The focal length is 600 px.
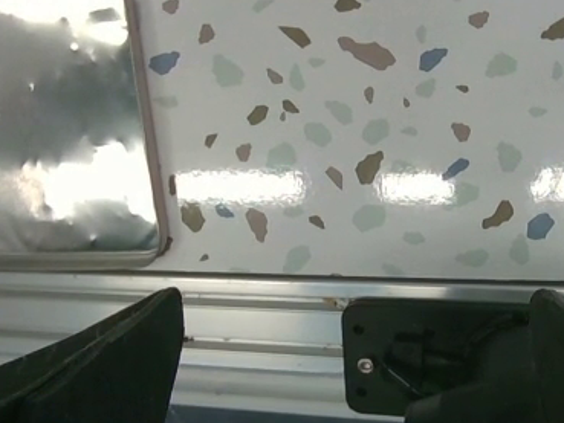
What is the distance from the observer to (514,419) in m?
0.20

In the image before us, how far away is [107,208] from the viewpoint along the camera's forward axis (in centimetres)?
38.3

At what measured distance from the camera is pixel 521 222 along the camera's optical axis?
30.5cm

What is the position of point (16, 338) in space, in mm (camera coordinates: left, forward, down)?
(179, 430, 87)

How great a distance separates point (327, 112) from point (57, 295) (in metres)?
0.22

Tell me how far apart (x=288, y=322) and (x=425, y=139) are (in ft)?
0.45

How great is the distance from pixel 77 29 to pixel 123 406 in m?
0.29

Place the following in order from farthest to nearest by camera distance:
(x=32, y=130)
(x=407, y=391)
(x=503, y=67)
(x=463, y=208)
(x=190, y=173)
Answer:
(x=32, y=130)
(x=190, y=173)
(x=407, y=391)
(x=463, y=208)
(x=503, y=67)

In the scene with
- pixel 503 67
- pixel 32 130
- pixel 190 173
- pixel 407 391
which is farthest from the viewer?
pixel 32 130

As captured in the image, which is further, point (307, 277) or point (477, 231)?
point (307, 277)

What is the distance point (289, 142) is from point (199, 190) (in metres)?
0.06

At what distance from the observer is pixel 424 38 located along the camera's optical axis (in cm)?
29.9

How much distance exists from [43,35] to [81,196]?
0.311ft

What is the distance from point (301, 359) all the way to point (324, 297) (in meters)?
0.04

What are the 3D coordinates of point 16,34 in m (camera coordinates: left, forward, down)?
(0.153, 0.373, -0.103)

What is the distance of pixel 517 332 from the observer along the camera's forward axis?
29.4 cm

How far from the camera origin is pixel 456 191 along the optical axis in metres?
0.31

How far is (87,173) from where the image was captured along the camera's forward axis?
0.38m

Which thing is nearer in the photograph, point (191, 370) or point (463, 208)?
point (463, 208)

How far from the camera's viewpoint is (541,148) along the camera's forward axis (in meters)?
0.29

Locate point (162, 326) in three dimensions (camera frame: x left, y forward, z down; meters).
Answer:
(0.026, 0.138, 0.026)

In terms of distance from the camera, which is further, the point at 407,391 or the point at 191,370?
the point at 191,370

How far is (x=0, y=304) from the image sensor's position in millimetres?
427
